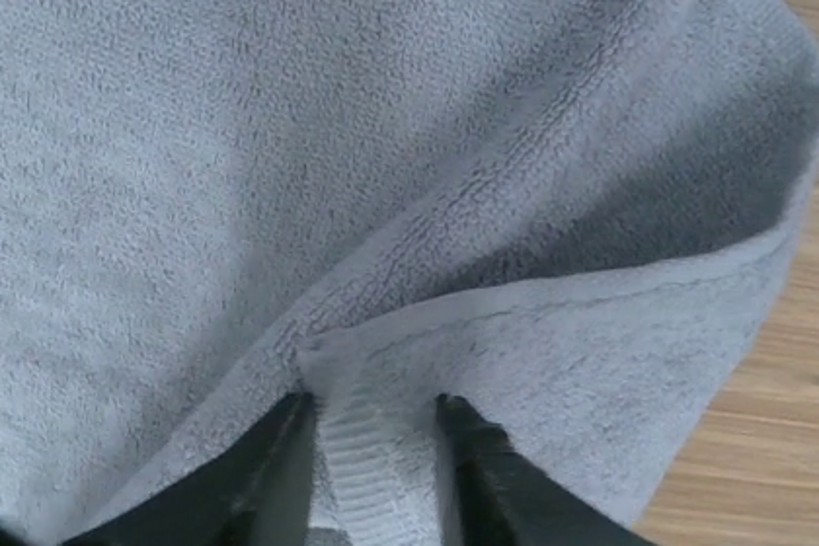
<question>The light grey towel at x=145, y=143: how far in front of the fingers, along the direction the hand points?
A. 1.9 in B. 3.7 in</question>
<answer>A. 1.9 in</answer>
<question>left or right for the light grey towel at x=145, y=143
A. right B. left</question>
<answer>B. left</answer>
